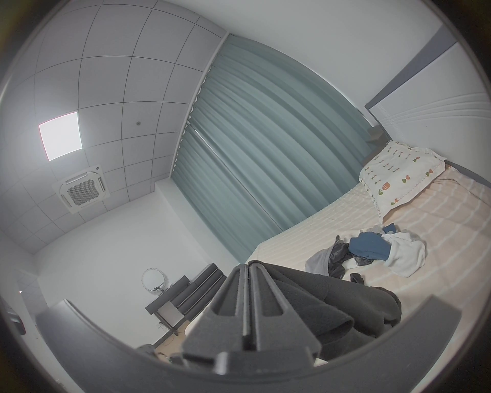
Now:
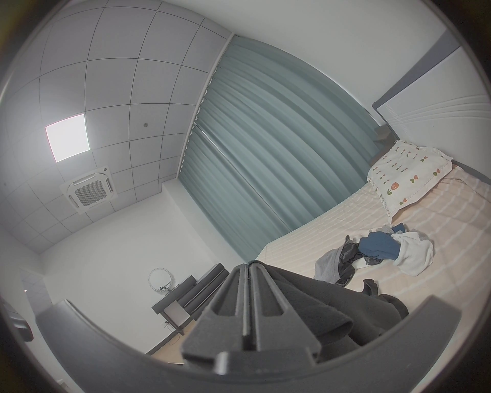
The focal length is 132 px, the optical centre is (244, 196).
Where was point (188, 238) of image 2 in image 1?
[181, 238]
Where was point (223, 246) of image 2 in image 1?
[217, 246]
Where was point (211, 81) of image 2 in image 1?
[205, 80]
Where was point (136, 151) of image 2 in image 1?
[128, 150]
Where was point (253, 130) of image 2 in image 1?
[246, 130]
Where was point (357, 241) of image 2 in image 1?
[348, 241]
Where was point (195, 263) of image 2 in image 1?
[189, 264]
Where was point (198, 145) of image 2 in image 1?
[191, 144]
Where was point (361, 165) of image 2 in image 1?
[353, 166]
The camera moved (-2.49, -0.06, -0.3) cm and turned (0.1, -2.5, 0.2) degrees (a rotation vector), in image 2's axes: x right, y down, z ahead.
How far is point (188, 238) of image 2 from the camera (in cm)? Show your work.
Match in image 1: (181, 238)
Lens distortion: too large to triangulate
Depth by eye: about 291.8 cm
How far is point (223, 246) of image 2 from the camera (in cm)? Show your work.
Match in image 1: (217, 246)
Lens distortion: small
With the camera's turn undone = (217, 246) rotated by (-0.1, 2.5, -0.2) degrees = (223, 246)
Disparity in x = 223 - 223 = 0 px, too small to triangulate
Depth by eye: about 295.6 cm
